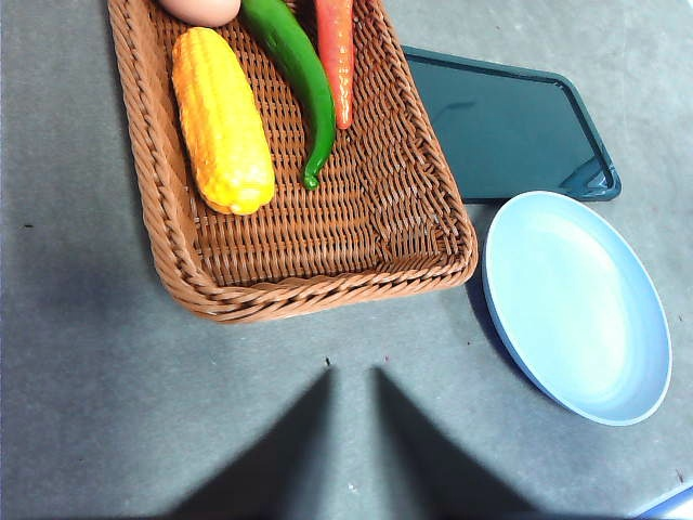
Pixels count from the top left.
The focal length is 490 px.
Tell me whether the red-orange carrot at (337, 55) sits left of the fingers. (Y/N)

Y

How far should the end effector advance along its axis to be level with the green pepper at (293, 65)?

27.6 cm

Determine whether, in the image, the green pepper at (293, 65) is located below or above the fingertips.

above

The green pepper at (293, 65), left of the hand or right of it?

left

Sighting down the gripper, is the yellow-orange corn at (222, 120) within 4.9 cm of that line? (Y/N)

N

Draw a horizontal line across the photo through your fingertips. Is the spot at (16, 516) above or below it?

below

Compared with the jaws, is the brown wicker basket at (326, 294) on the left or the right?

left

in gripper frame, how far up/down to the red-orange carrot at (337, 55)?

8.5 cm up

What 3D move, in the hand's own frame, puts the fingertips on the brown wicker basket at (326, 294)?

1.6 cm left, 3.8 cm down and 13.5 cm forward

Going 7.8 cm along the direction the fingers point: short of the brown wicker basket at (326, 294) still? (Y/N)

Y

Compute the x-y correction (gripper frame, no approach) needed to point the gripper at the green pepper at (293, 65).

4.5 cm left and 7.8 cm up

